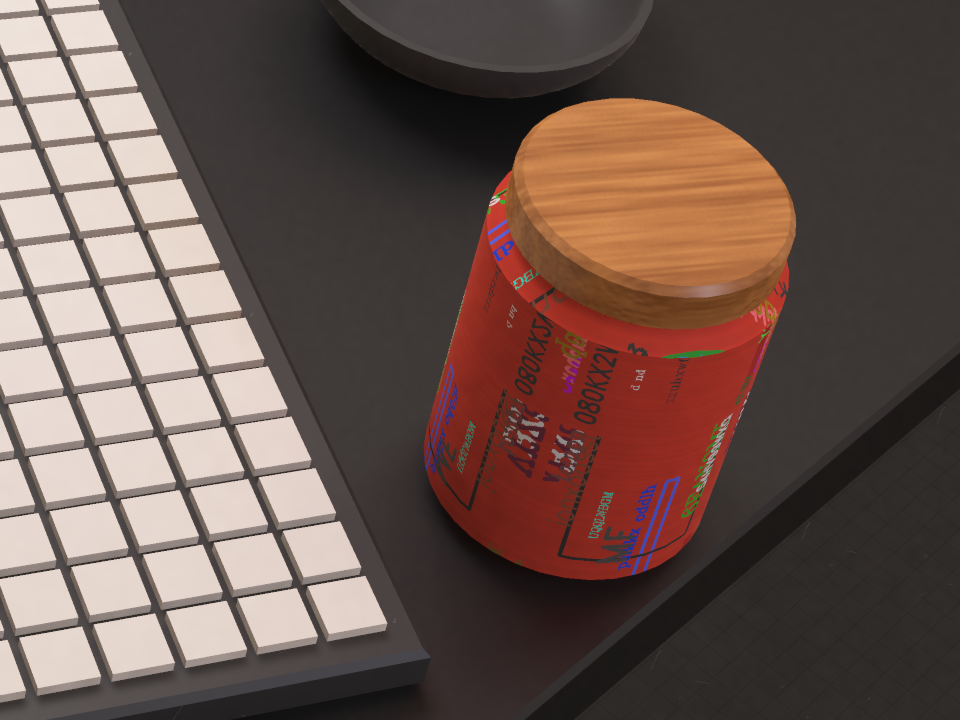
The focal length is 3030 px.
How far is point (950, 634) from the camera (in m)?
2.105
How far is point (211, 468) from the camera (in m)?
0.794
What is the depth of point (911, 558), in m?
2.149
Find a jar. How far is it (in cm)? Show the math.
Location: (609, 337)
Opposite edges: (531, 568), (684, 109)
Span in pixels = √((684 - 531)² + (568 - 109)²) = 484 px
True span ≈ 12.8 cm
Distance from the camera = focal length × true span / span in pixels = 3030 × 12.8 / 484 = 80.1 cm
